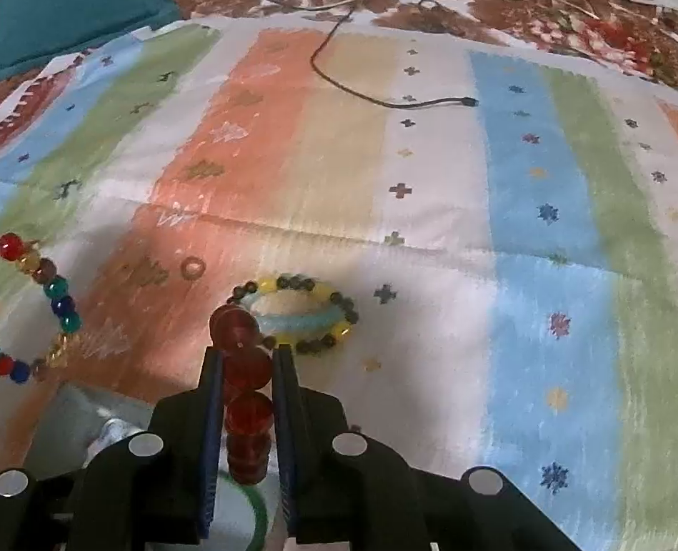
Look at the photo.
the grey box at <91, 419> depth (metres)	0.205
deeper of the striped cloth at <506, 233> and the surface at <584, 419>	striped cloth at <506, 233>
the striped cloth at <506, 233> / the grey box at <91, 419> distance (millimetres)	339
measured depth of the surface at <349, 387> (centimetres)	28.4
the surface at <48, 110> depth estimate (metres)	0.507
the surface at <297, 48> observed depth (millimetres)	564
